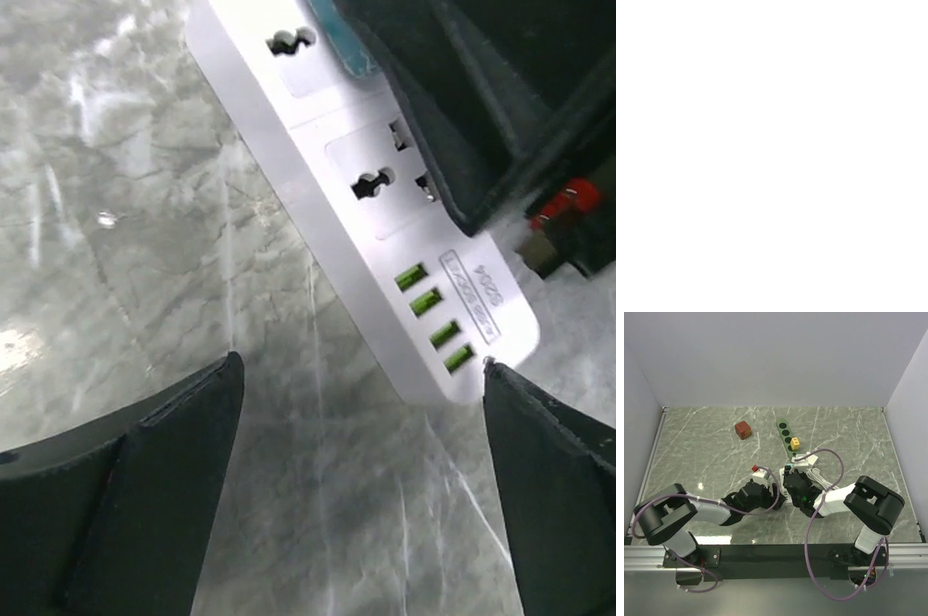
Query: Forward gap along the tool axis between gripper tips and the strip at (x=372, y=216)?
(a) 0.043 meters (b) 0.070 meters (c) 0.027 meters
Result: (a) 0.043 meters
